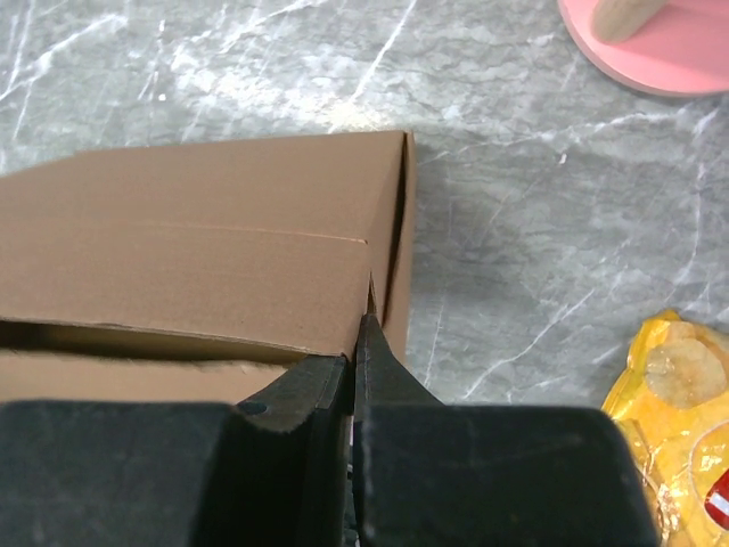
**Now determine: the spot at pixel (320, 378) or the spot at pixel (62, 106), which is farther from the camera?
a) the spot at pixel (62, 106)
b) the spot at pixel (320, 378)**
a)

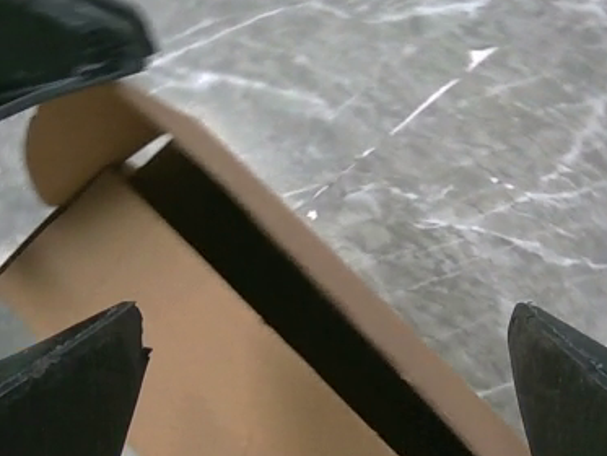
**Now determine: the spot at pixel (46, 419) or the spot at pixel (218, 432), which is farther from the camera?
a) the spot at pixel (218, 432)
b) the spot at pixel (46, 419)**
a)

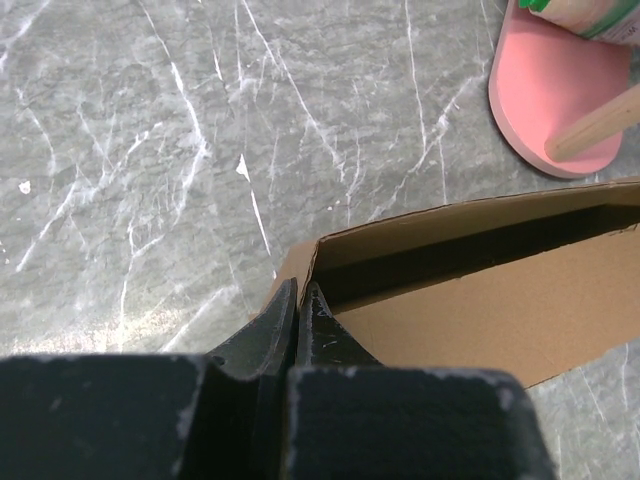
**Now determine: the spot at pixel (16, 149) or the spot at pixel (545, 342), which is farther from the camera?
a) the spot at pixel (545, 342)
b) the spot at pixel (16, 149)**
b)

